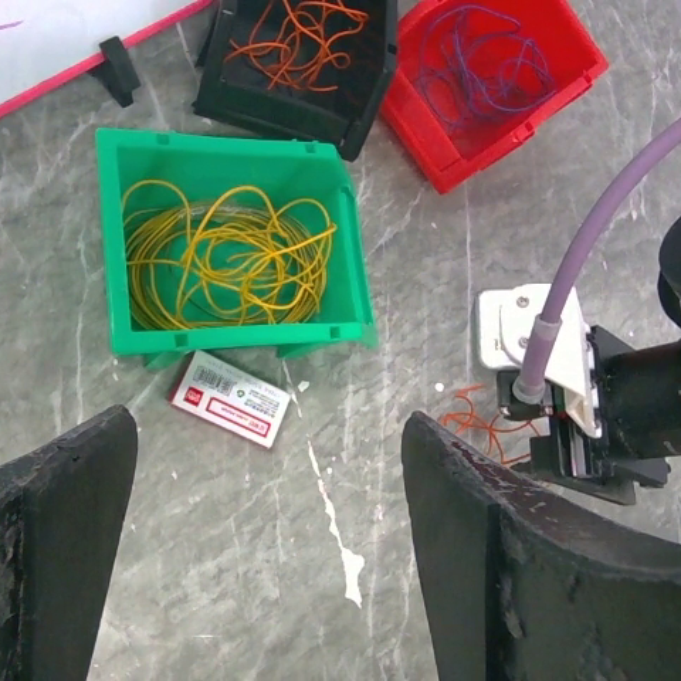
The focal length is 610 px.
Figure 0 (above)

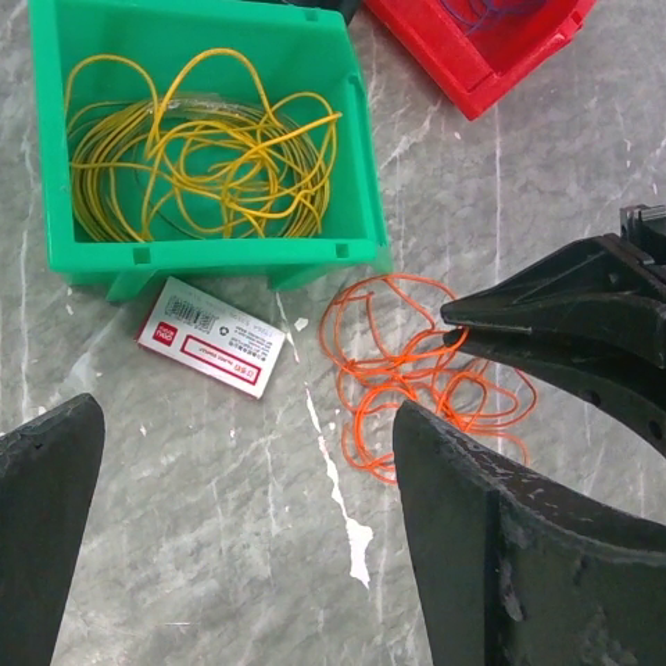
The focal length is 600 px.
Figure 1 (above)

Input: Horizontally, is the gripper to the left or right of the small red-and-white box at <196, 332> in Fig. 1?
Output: right
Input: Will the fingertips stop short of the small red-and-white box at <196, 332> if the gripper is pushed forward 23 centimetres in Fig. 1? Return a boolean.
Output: False
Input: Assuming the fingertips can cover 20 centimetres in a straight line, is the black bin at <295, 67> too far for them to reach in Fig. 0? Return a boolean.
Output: True
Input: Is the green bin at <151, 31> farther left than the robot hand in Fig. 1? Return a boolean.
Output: True
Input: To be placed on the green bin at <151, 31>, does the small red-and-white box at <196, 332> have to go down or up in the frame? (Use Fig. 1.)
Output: up
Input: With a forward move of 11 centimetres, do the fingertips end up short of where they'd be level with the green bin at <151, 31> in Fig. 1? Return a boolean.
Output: True
